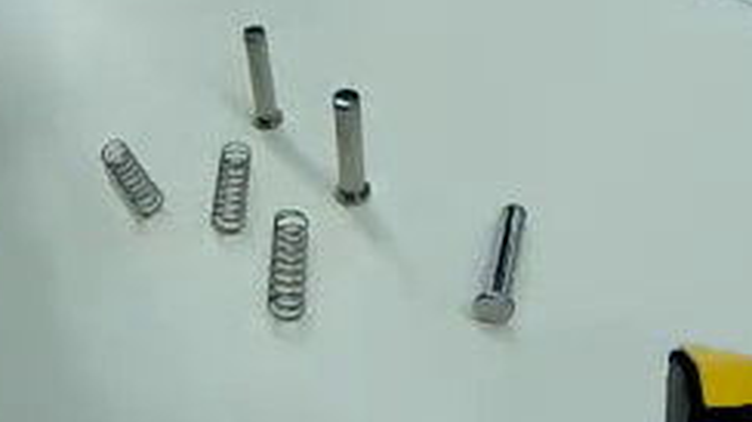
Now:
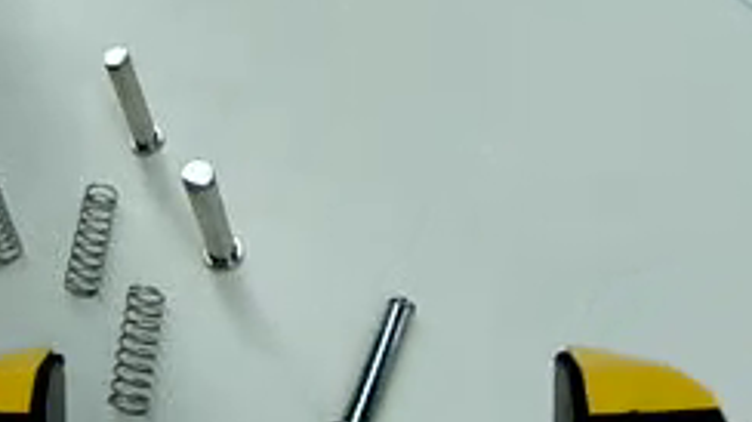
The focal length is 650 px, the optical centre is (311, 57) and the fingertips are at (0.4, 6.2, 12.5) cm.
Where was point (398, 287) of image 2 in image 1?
[509, 199]
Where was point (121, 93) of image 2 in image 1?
[252, 64]
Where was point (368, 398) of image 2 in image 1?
[499, 278]
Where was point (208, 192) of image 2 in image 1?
[349, 117]
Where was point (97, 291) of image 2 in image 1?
[240, 228]
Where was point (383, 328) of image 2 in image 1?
[504, 227]
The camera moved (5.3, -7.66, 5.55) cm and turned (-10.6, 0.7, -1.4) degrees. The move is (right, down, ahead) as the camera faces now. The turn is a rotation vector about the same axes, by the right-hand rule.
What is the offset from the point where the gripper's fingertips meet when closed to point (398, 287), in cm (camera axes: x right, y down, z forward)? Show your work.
Match in image 1: (509, 199)
Lens distortion: small
With the camera's turn undone = (509, 199) rotated by (10.6, -0.7, 1.4) degrees = (494, 81)
Parallax in y = 81 − 287 = -206 px
Pixels from centre = 81 − 57 = 24 px
Depth = (focal length × move down − pixels from centre × move ahead) ÷ parallax = (650 × (-7.66) − 24 × 5.55) ÷ (-206) = (-4979 − 133.2) ÷ (-206) = -5112.2 ÷ (-206) = 24.8 cm
Right of the camera ≈ 3.5 cm
Down from the camera ≈ 9.2 cm
From the fingertips = (right, down, depth) − fingertips = (3.5, 9.2, 24.8) − (0.4, 6.2, 12.5) = (3.1, 3.0, 12.3) cm
Is that point where the fingertips would close? no
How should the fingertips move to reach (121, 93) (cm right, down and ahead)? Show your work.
Match in image 1: (252, 64)
Lens distortion: small
With the camera's turn undone = (252, 64) rotated by (10.6, -0.7, 1.4) degrees = (244, -59)
Parallax in y = -59 − 93 = -152 px
Pixels from centre = -59 − 57 = -116 px
Depth = (focal length × move down − pixels from centre × move ahead) ÷ parallax = (650 × (-7.66) − (-116) × 5.55) ÷ (-152) = (-4979 − (-643.8)) ÷ (-152) = -4335.2 ÷ (-152) = 28.5 cm
Right of the camera ≈ -8.6 cm
Down from the camera ≈ 1.7 cm
From the fingertips = (right, down, depth) − fingertips = (-8.6, 1.7, 28.5) − (0.4, 6.2, 12.5) = (-9.0, -4.5, 16.0) cm
Is that point where the fingertips would close? no
